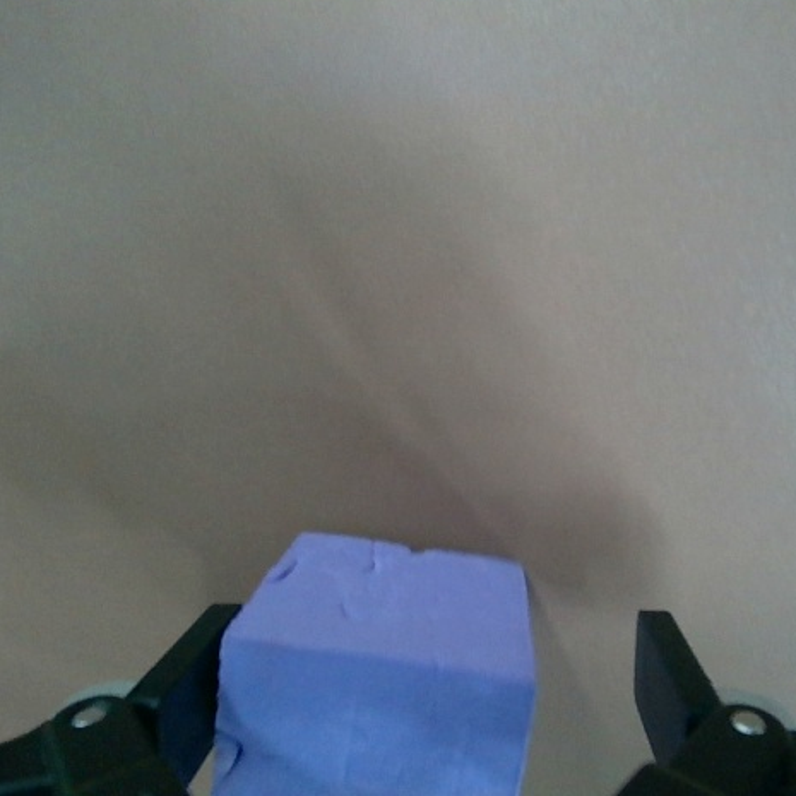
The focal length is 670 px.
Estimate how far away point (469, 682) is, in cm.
12.1
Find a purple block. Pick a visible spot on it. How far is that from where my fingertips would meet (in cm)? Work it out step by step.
Where the fingertips would meet: pixel (443, 643), depth ≈ 16.4 cm
Purple block: pixel (379, 675), depth ≈ 12.2 cm
Ahead = object depth − fingertip depth = 12.2 − 16.4 = -4.2 cm
Right of the fingertips ≈ -0.9 cm
Down from the fingertips ≈ -1.0 cm
Straight-line distance = √(ahead² + right² + down²) = √((-4.2)² + (-0.9)² + (-1.0)²) = 4.4 cm
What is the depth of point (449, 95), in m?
0.161
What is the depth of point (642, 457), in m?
0.167
